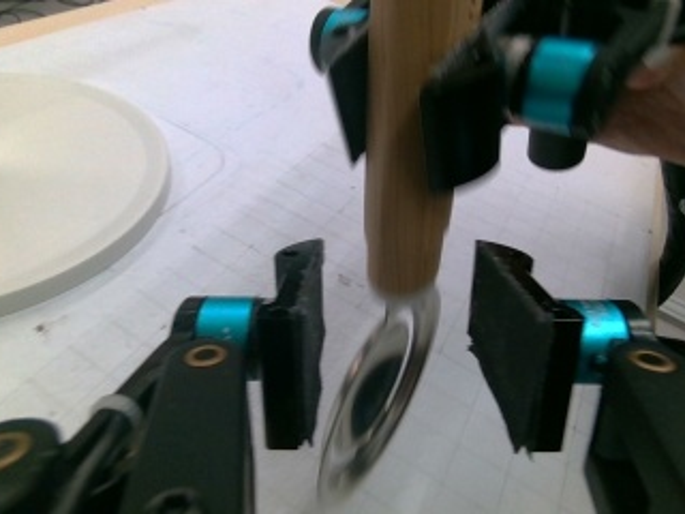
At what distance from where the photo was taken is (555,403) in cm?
6.9

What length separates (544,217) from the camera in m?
0.330

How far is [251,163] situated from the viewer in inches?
12.54

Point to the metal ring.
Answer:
(377, 390)

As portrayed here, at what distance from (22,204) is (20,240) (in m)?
0.028

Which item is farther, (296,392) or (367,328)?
(367,328)

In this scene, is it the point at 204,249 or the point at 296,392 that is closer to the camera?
the point at 296,392

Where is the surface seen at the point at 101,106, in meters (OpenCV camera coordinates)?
(-0.163, -0.102, 0.317)

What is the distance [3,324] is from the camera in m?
0.211

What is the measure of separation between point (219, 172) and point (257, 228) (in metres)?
0.057

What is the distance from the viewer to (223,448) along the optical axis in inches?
1.96

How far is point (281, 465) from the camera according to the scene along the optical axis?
0.187 meters

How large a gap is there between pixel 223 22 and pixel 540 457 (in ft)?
1.536

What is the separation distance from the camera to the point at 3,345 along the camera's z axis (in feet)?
0.668

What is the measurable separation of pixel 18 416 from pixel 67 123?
0.627 feet

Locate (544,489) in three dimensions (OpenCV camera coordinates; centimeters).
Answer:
(8.7, 10.0, 19.6)

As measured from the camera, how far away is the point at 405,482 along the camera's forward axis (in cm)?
18.9

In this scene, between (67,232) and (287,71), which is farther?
(287,71)
